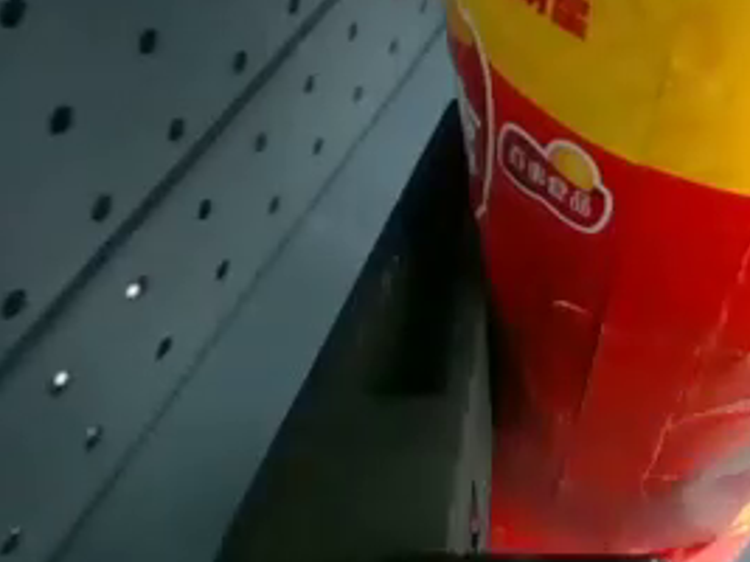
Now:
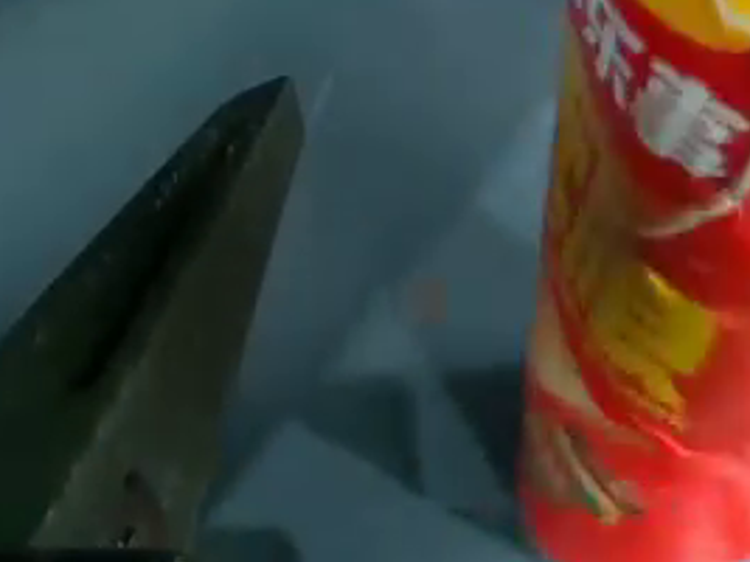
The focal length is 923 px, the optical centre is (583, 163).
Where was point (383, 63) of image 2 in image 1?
hidden
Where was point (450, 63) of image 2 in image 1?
hidden
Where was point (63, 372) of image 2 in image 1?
on the gripper
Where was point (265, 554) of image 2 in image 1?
out of view
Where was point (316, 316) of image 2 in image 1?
out of view
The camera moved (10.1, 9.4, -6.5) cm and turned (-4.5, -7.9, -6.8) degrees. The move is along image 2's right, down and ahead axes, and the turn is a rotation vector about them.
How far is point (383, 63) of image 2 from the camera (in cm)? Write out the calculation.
In image 1: hidden, so can't triangulate
Depth ≈ 29.2 cm
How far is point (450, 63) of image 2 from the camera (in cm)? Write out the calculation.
In image 1: hidden, so can't triangulate
Depth ≈ 29.4 cm
